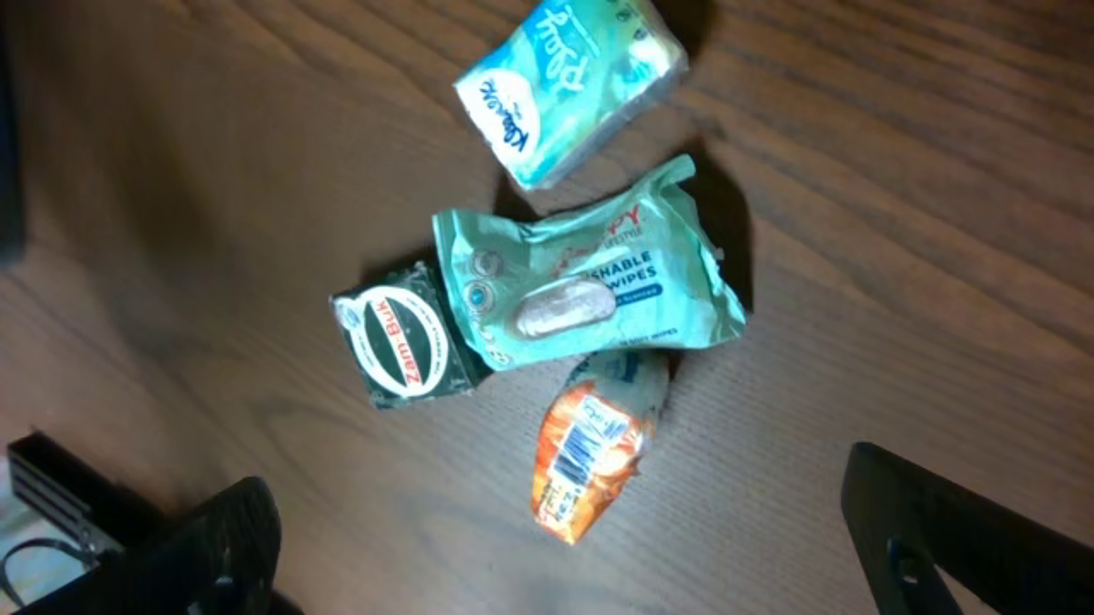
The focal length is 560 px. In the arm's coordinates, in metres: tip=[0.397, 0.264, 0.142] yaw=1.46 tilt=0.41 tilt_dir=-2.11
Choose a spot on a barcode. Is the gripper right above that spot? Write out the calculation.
Barcode: pixel (599, 427)
Going straight down, the gripper lands at: (662, 323)
Gap right in the image ~ -0.017 m
Gap up in the image ~ -0.036 m
Image right, in the arm's axes = (cos(yaw), sin(yaw)) = (cos(1.46), sin(1.46)) = (0.111, 0.994)
Image up, in the arm's axes = (-sin(yaw), cos(yaw)) = (-0.994, 0.111)
Move = gap right * image right + gap up * image up = -0.017 * (0.111, 0.994) + (-0.036) * (-0.994, 0.111) = (0.034, -0.021) m
New position = tip + move = (0.397, 0.264) + (0.034, -0.021) = (0.431, 0.243) m
Length of the move = sqrt(0.034**2 + (-0.021)**2) = 0.040 m
Lined up (within 0.02 m)? 0.040 >= 0.02, so no
